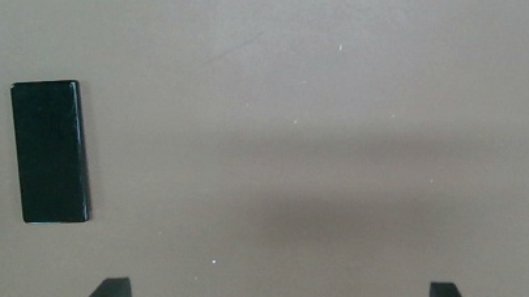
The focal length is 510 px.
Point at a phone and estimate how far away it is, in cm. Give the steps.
Pixel: (45, 106)
Edges: (44, 81), (57, 221)
Size in pixels = √((57 - 44)² + (221 - 81)²) = 141 px
Actual size ≈ 15.4 cm
Distance = focal length × actual size / size in pixels = 510 × 15.4 / 141 = 55.7 cm
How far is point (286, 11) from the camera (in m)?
0.539
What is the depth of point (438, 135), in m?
0.552
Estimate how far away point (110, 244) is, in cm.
56.7
